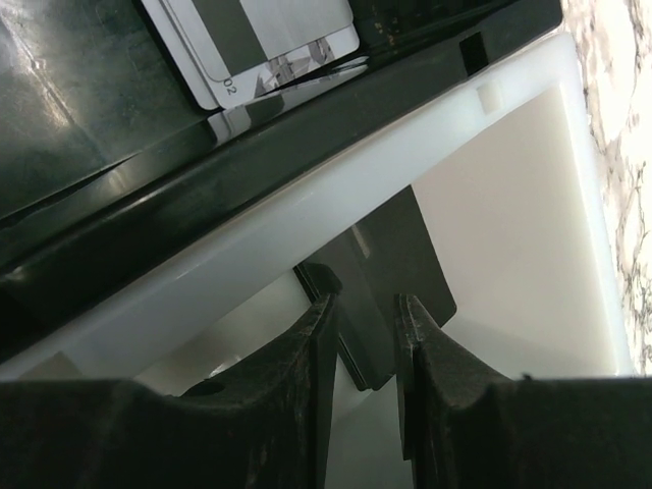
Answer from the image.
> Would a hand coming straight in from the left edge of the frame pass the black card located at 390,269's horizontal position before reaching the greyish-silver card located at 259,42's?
no
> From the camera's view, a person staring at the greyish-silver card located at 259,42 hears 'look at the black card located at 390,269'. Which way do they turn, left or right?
right
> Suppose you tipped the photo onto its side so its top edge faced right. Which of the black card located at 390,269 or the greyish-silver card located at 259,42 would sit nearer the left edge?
the black card
